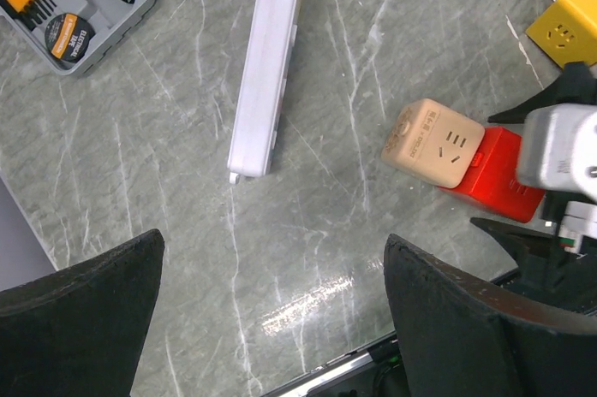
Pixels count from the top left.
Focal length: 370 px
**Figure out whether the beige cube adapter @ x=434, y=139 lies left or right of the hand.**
right

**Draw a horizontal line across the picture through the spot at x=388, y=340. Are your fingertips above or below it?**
above

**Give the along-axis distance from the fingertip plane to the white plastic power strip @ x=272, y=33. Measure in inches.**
around 7.3 inches

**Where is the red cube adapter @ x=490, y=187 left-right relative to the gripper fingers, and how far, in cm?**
right: 16.4 centimetres

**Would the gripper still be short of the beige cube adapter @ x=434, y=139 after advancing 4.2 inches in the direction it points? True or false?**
true

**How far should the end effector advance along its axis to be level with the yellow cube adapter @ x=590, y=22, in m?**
around 0.200 metres

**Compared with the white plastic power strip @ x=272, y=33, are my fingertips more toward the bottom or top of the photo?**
bottom

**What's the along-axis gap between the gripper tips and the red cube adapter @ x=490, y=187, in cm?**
around 10.9 centimetres

